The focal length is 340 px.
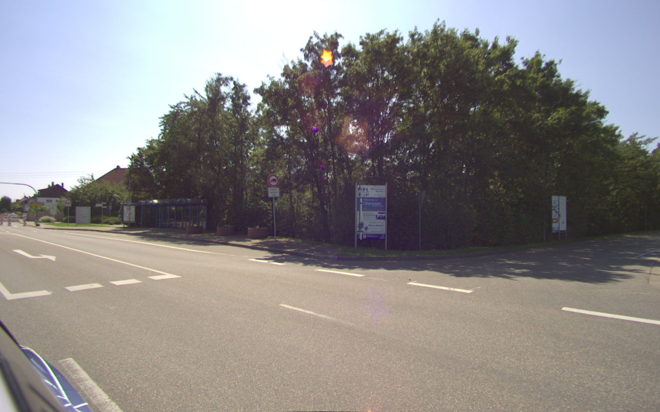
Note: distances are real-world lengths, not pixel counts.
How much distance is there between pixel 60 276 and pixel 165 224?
30687 mm

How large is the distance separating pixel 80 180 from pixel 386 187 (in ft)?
230

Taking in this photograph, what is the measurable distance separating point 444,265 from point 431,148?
19.7 ft

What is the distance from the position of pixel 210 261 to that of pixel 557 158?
2562 cm

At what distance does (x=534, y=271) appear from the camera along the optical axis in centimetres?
982

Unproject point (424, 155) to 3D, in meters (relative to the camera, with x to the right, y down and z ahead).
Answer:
(4.58, -2.23, 15.78)

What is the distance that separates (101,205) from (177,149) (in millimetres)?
35263

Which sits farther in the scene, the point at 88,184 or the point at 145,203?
the point at 88,184

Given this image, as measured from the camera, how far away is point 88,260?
10.8m

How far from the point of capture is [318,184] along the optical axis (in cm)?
2054

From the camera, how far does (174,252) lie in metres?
14.4

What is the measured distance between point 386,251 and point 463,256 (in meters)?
3.08

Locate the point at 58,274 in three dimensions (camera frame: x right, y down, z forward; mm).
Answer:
(-6451, 1636, 8320)

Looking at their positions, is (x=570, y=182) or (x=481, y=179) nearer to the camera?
(x=481, y=179)

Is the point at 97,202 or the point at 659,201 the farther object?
the point at 97,202

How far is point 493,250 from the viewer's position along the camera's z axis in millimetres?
16002

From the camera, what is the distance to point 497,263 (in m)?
11.6

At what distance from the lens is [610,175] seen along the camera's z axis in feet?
101

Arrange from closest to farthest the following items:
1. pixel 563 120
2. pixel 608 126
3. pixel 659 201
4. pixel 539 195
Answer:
pixel 563 120 → pixel 539 195 → pixel 608 126 → pixel 659 201

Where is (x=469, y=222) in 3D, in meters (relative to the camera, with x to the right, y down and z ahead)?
(7.06, 0.85, 16.80)

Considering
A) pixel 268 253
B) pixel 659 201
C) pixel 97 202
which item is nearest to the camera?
pixel 268 253

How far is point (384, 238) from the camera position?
15.0 metres

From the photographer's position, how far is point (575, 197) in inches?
1060
